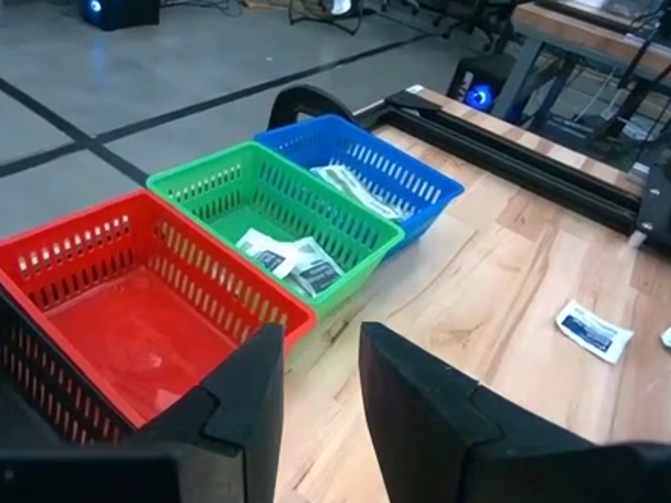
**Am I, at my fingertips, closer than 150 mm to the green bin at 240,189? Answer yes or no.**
No

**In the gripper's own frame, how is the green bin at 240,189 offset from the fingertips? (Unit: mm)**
Left by 44 mm, down by 29 mm and forward by 316 mm

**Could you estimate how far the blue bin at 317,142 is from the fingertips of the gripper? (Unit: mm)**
394 mm

